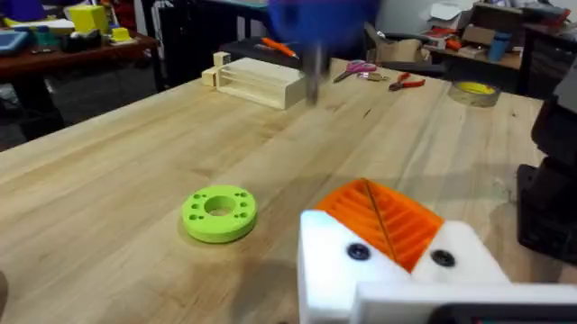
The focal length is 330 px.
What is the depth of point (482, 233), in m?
0.405
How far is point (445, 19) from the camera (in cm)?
233.2
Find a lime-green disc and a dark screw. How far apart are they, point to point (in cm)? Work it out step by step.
Lime-green disc: pixel (219, 208), depth ≈ 41.3 cm
Dark screw: pixel (444, 257), depth ≈ 11.4 cm
Difference in the image plane ≈ 14.0 cm
Depth difference = 41.3 - 11.4 = 29.9 cm
Total distance = √(difference in the image plane² + depth difference²) = √(14.0² + 29.9²) = 33.0 cm
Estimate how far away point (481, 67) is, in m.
2.096
